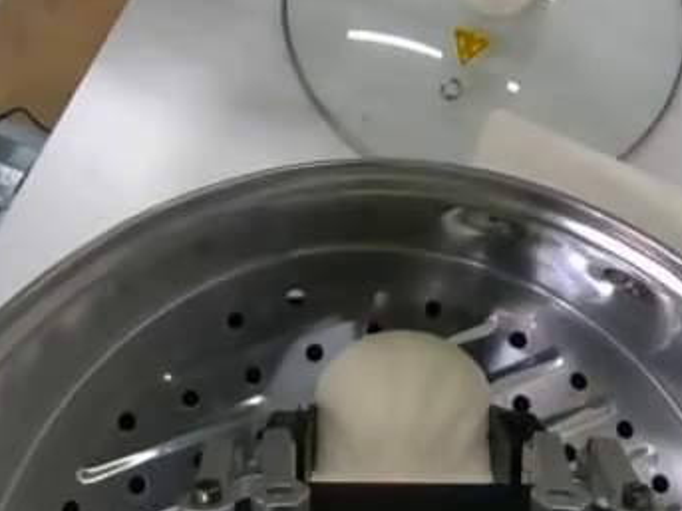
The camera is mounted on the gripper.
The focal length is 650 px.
- the spot at pixel [32, 100] range from camera: 126cm
- sensor-to-lid at [382, 20] distance: 45cm
- the perforated floor at [205, 416] distance from viewpoint: 24cm
- distance from the lid at [382, 20] to the perforated floor at [205, 416]: 31cm
- camera-to-cream-white baozi at [406, 406] distance: 23cm
- camera range to the spot at pixel [523, 162]: 22cm
